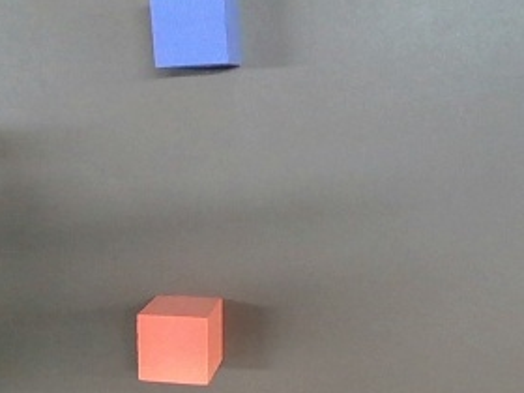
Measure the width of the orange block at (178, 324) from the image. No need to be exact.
7 cm.
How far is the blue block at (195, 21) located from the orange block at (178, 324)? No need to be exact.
25 cm.
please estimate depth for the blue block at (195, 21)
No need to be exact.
57 cm.
